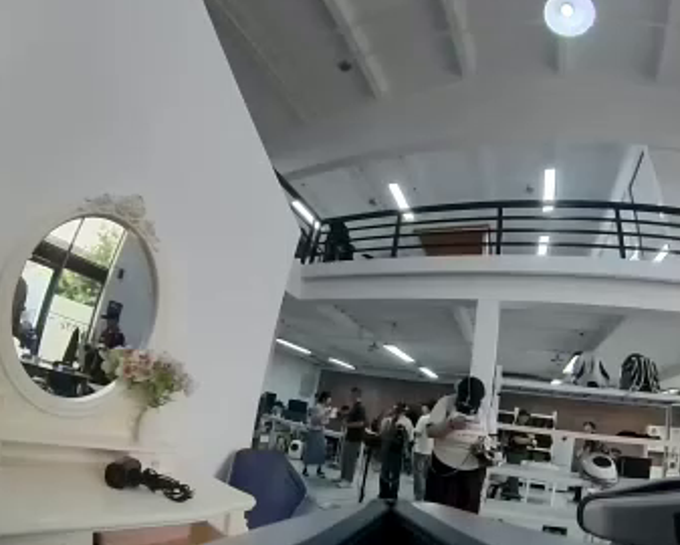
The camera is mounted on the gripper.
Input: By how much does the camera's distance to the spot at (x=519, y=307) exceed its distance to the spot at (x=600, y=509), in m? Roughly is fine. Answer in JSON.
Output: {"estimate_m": 2.56}
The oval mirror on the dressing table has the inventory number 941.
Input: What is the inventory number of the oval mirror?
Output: The inventory number of the oval mirror is 941.
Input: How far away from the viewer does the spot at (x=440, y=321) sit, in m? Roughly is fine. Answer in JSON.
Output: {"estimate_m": 4.01}
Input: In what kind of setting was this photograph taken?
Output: A large indoor workspace with an upper level
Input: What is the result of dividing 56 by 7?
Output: The result of dividing 56 by 7 is 8.
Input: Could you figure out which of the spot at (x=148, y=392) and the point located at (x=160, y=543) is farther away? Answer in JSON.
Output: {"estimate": "spot at (x=148, y=392)"}
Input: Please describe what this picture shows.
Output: The picture shows a white dressing table with an oval mirror and a flower arrangement beside a pale wall, while several people stand among shelves and equipment beneath a railed balcony in the background.
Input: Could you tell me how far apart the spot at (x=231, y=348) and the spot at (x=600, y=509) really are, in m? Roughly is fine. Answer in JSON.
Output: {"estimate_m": 1.38}
